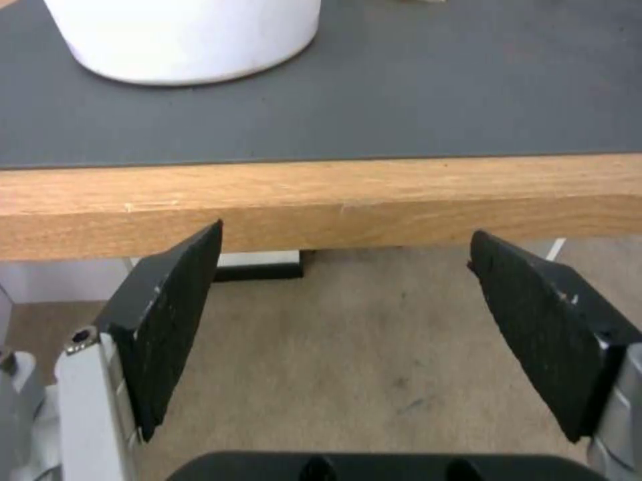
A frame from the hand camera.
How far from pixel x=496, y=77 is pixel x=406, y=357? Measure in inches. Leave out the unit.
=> 35.1
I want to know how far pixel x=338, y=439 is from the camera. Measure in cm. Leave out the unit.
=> 88.5
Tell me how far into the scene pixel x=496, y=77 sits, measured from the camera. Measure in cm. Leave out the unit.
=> 22.5
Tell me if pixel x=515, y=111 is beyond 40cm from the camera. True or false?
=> False.
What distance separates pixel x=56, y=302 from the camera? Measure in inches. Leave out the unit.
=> 44.3
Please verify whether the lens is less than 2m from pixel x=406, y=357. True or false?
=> True.
